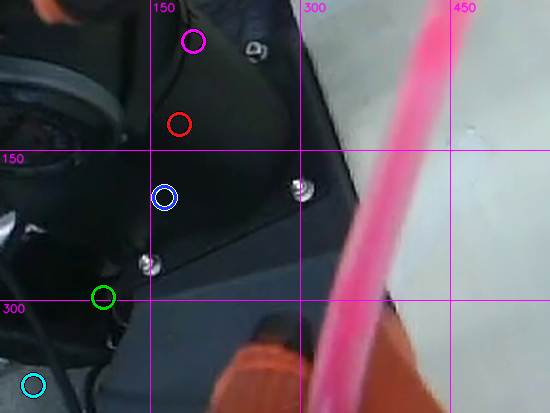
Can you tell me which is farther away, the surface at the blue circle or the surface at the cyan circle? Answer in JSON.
{"result": "surface at the cyan circle"}
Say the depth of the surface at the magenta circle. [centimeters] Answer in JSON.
{"result_cm": 32.4}
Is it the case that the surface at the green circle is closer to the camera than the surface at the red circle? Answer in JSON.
{"result": false}
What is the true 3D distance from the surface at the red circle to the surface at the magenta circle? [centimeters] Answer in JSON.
{"result_cm": 3.0}
